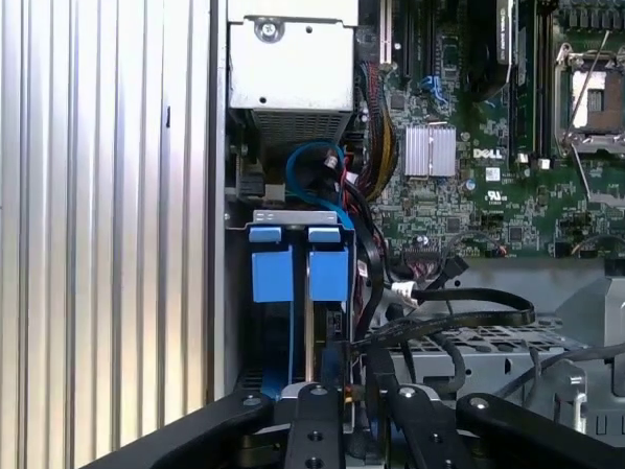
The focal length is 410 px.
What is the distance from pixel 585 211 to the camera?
363 mm

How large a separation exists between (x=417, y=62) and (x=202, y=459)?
1.140 feet

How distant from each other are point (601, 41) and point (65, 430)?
58.5 cm

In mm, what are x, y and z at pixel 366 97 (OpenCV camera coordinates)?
(37, -93, 281)

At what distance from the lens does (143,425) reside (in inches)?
14.38

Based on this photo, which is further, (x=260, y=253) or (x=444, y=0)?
(x=444, y=0)

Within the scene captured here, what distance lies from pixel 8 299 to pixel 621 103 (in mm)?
567

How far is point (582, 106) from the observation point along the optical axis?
0.360m

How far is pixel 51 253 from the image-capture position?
1.182 feet

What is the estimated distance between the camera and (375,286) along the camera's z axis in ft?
0.836

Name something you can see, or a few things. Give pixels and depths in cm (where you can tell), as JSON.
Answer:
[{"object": "thin blue cable", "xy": [291, 176]}, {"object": "disk", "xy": [328, 276], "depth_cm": 21.8}]

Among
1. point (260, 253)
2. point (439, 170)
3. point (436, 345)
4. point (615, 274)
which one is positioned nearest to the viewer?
point (260, 253)

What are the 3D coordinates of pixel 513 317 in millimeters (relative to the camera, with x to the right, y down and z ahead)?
(96, 39, 194)

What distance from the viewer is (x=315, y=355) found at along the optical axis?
0.738 feet

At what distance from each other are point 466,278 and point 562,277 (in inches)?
3.64

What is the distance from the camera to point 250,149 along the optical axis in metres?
0.240

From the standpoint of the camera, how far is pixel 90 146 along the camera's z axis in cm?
36.3
